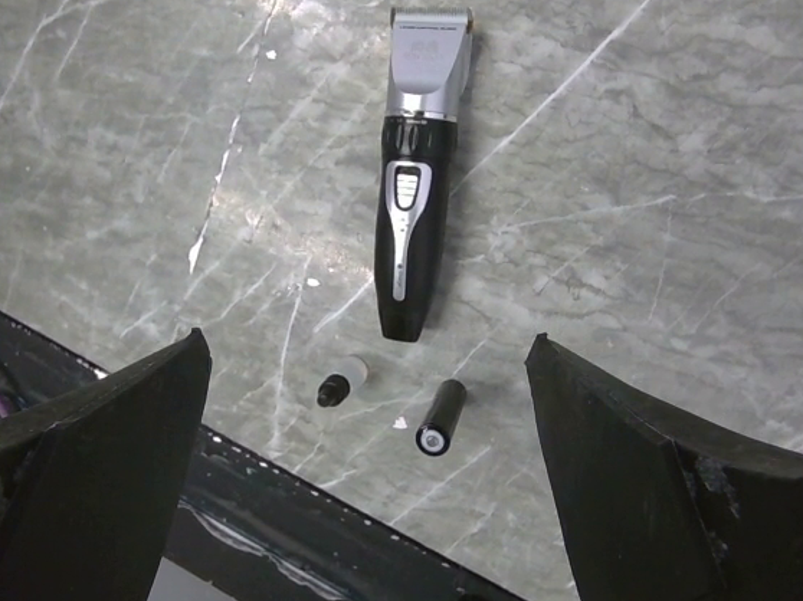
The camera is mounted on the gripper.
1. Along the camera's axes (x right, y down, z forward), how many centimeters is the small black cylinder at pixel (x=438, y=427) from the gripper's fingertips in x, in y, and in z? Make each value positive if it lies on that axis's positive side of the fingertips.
(3.2, 5.7, 14.0)
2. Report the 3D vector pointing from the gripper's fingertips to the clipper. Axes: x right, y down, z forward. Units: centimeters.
(2.9, -14.3, 14.2)
